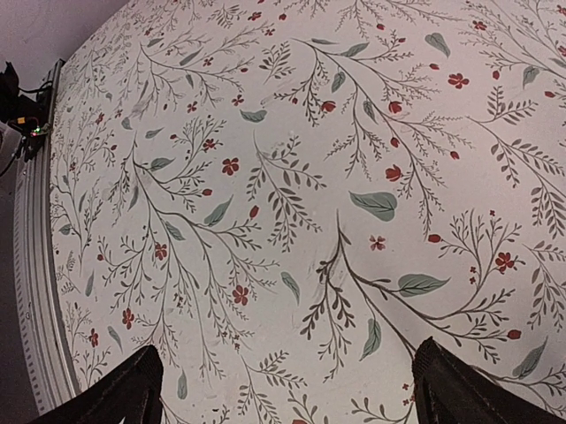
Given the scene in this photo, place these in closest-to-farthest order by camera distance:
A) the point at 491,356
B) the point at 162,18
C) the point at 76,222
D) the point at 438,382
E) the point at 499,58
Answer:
the point at 438,382
the point at 491,356
the point at 499,58
the point at 76,222
the point at 162,18

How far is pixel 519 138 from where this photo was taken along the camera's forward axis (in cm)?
16.9

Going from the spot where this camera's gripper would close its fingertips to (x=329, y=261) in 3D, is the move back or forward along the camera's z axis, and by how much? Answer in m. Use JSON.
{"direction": "forward", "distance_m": 0.102}

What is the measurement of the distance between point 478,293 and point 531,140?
12.0 cm

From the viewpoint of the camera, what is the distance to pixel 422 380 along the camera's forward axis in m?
0.087

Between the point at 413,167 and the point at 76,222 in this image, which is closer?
the point at 413,167

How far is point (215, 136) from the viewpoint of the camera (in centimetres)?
26.1

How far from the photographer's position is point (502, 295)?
14.9 cm

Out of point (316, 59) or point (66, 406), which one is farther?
point (316, 59)

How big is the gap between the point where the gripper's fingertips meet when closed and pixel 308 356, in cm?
9.9

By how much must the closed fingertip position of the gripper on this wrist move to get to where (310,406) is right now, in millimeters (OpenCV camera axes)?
(16, 78, 77)

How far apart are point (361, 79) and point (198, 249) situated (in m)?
0.192

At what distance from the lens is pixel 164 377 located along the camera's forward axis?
0.211 metres

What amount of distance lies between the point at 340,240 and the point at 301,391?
10.6cm

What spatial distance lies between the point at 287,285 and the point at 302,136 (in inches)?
4.46

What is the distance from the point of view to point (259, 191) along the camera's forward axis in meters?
0.229

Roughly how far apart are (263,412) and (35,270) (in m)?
0.371

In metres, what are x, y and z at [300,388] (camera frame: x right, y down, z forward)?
(0.011, 0.118, 0.176)

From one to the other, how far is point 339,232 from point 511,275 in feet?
0.395

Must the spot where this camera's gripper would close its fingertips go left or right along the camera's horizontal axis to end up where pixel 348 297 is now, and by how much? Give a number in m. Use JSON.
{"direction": "right", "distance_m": 0.040}

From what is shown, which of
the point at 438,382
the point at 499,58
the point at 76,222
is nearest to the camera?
the point at 438,382

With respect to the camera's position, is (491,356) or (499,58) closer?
(491,356)

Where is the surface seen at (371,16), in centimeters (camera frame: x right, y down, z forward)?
(8.5, -18.9, 24.4)

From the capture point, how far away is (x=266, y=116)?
248mm

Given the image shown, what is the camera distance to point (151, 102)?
0.315m

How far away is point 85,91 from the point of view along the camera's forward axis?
0.407 metres

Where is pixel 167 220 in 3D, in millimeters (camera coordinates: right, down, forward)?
(-103, 9, 253)
